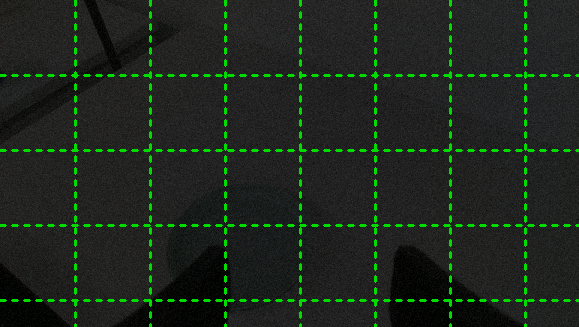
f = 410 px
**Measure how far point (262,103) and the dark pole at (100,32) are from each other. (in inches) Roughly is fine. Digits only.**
14

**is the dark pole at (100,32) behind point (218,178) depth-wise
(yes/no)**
Yes.

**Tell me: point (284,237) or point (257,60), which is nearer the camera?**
point (284,237)

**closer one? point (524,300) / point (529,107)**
point (524,300)

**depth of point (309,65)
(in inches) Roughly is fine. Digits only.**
32

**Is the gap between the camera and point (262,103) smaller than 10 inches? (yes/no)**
No.

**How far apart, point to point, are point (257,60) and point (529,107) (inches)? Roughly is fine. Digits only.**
19

